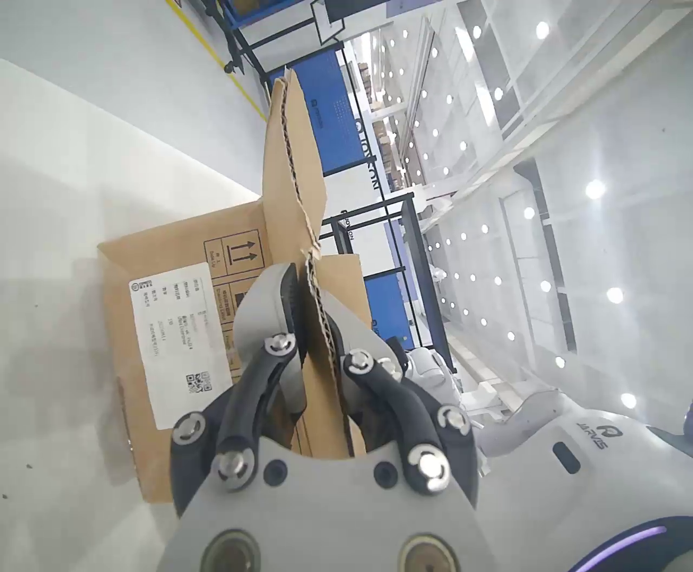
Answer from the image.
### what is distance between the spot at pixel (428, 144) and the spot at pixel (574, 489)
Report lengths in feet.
21.6 feet

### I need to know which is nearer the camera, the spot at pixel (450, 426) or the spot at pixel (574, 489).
The spot at pixel (450, 426)

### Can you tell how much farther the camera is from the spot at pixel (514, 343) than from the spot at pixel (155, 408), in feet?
17.1 feet

